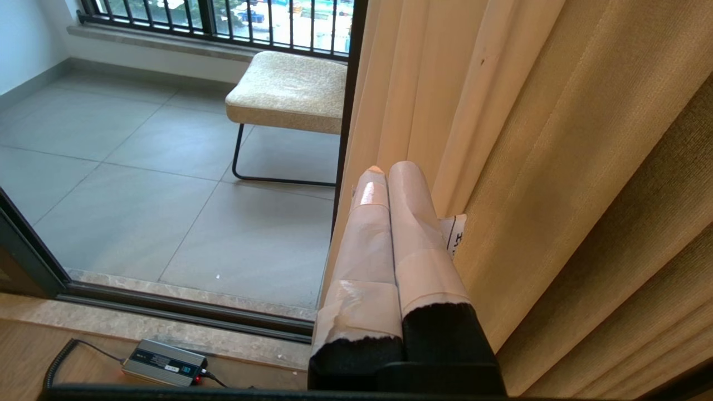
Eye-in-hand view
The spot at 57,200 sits 5 ft from the camera.
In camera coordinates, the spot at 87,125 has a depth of 6 ft.
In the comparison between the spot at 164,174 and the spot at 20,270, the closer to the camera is the spot at 20,270.
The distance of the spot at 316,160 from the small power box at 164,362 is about 4 ft.
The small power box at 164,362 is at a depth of 4 ft.
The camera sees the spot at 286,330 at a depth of 4 ft.
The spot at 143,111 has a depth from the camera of 7 ft.
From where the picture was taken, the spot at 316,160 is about 6 ft away.
